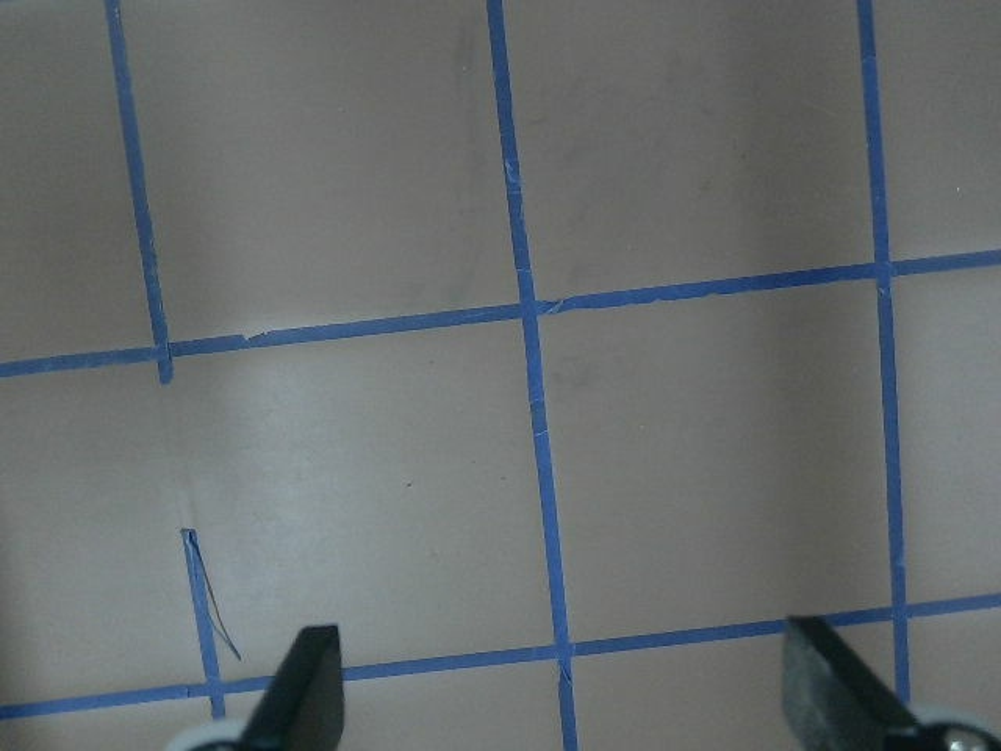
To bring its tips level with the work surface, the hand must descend 334 millimetres.
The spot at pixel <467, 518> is 0 millimetres above the work surface.
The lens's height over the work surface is 487 millimetres.
